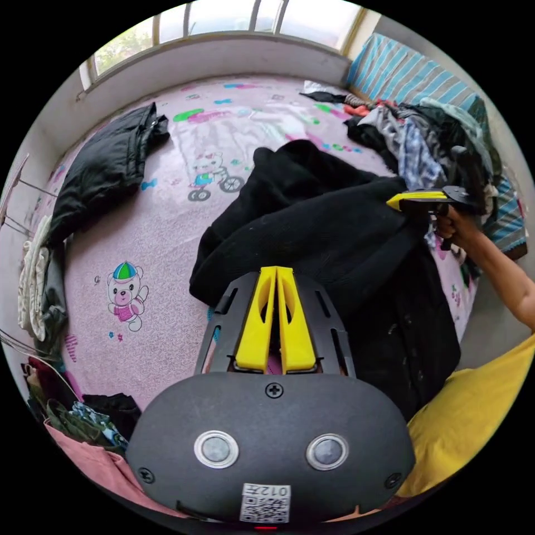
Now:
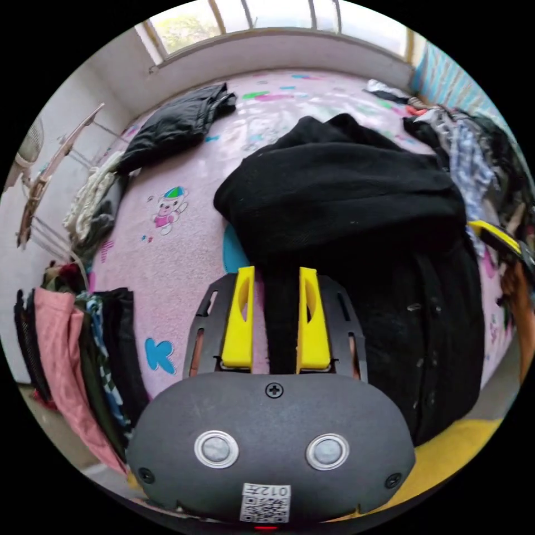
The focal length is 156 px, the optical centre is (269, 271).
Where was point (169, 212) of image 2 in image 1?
[129, 300]
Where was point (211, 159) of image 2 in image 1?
[156, 216]
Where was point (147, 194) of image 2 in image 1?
[91, 272]
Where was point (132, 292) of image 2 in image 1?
[131, 397]
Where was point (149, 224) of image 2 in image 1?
[110, 317]
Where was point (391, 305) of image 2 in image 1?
[377, 338]
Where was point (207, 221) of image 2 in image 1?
[182, 308]
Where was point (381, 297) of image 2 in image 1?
[369, 335]
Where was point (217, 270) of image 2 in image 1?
hidden
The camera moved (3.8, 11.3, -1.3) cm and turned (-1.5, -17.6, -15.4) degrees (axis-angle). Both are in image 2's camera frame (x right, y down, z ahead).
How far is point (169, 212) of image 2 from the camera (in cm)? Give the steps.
Same point in image 1: (129, 300)
Lens distortion: too large to triangulate
Depth ≈ 28.0 cm
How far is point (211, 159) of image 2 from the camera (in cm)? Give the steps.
Same point in image 1: (156, 216)
Lens distortion: too large to triangulate
Depth ≈ 30.1 cm
